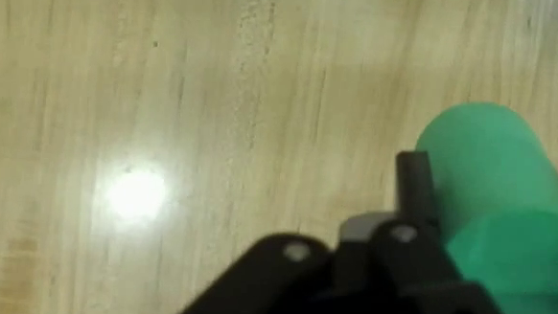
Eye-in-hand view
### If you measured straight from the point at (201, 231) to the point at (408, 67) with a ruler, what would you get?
0.126 m

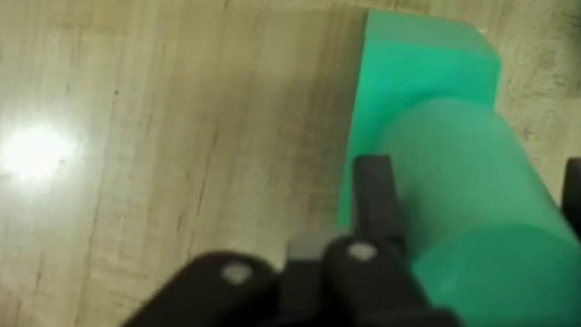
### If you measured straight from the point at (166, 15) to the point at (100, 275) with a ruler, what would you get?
0.107 m

